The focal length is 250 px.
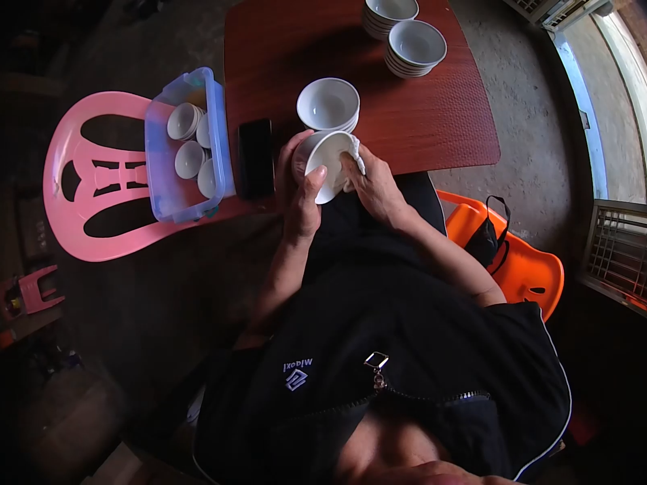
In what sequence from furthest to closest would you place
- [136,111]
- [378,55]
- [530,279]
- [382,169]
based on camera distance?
1. [530,279]
2. [136,111]
3. [378,55]
4. [382,169]

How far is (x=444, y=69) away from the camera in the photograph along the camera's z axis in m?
0.386

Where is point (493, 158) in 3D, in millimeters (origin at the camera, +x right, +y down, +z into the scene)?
(355, -177, 410)

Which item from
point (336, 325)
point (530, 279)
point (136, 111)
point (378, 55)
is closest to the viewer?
point (336, 325)

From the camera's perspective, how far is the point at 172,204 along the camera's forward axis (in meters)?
0.529

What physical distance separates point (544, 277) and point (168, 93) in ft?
3.756

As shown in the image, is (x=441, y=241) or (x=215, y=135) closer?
(x=441, y=241)

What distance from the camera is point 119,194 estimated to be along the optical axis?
1.631 ft

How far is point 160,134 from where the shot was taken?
0.499 meters

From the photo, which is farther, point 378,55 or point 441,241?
point 378,55

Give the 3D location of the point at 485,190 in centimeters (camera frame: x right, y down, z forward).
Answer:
(70.8, -22.7, 90.6)

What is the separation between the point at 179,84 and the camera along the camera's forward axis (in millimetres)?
432

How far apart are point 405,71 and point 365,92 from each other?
0.330ft

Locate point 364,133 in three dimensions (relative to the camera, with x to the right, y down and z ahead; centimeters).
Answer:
(7.7, -21.1, 44.3)

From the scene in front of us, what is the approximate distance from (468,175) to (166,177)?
109.2cm

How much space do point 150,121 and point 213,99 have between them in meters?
0.222

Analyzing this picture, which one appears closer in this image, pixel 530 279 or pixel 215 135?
pixel 215 135

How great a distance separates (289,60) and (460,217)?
644 mm

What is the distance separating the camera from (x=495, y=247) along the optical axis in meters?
0.630

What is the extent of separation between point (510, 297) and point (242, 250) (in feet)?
3.141

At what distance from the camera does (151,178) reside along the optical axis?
0.481 metres

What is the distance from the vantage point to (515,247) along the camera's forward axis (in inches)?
25.44

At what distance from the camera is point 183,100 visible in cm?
49.6
